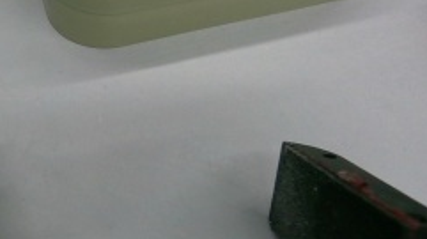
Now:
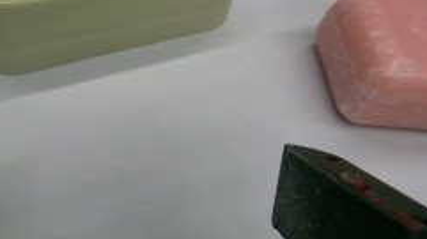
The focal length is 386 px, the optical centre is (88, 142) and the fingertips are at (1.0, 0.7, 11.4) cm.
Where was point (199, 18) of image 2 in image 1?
out of view
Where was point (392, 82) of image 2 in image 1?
out of view
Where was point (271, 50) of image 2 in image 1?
[424, 25]
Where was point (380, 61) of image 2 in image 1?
out of view
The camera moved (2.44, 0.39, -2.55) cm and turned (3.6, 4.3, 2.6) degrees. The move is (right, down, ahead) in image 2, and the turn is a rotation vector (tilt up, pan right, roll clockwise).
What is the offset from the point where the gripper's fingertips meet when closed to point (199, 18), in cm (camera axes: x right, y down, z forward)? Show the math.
Match in image 1: out of view, so can't triangulate
Estimated depth ≈ 16.7 cm
Right of the camera = (x − centre x) × depth / focal length = (199 − 88) × 16.7 / 386 = 4.8 cm
Down from the camera = (y − centre y) × depth / focal length = (18 − 142) × 16.7 / 386 = -5.4 cm
From the fingertips = (right, down, depth) − fingertips = (4.8, -5.4, 16.7) − (1.0, 0.7, 11.4) = (3.8, -6.1, 5.3) cm
Between the fingers? no
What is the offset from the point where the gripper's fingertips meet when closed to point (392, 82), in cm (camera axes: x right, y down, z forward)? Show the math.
Match in image 1: out of view, so can't triangulate
Estimated depth ≈ 12.9 cm
Right of the camera = (x − centre x) × depth / focal length = (392 − 88) × 12.9 / 386 = 10.2 cm
Down from the camera = (y − centre y) × depth / focal length = (82 − 142) × 12.9 / 386 = -2.0 cm
From the fingertips = (right, down, depth) − fingertips = (10.2, -2.0, 12.9) − (1.0, 0.7, 11.4) = (9.2, -2.7, 1.5) cm
Between the fingers? no
